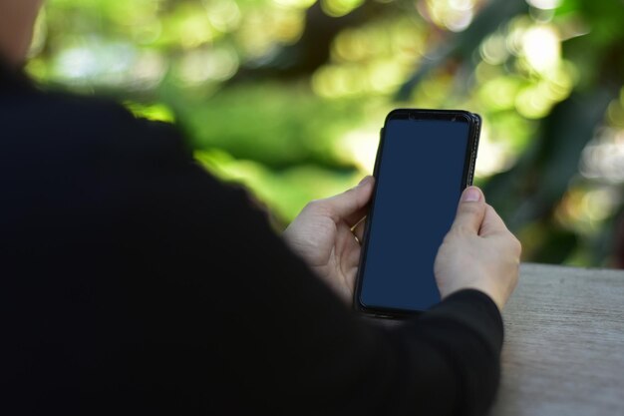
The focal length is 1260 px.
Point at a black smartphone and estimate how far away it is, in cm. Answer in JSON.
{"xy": [414, 207], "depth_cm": 89.5}
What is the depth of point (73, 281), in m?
0.596
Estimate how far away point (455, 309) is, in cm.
70.1
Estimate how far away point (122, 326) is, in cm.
60.1
